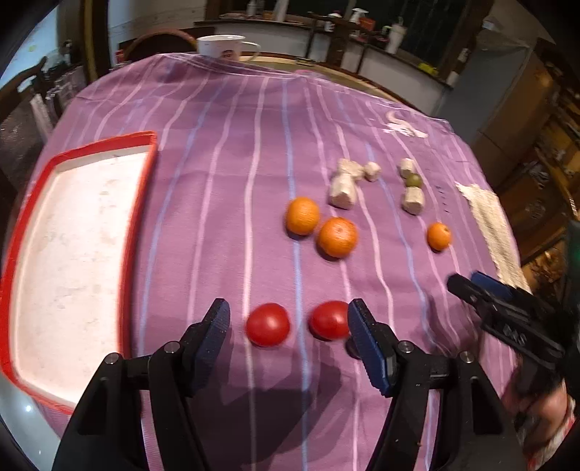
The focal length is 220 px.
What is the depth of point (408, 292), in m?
0.198
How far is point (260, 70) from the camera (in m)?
0.389
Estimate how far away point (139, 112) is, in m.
0.244
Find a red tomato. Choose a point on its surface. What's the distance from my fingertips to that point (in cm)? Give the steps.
Where the fingertips would meet: at (288, 302), depth ≈ 13.1 cm
Red tomato: at (266, 324), depth ≈ 14.0 cm
Ahead = object depth − fingertip depth = 14.0 − 13.1 = 0.9 cm
Right of the fingertips ≈ -1.4 cm
Down from the fingertips ≈ 1.9 cm
Straight-line distance = √(ahead² + right² + down²) = √(0.9² + (-1.4)² + 1.9²) = 2.5 cm
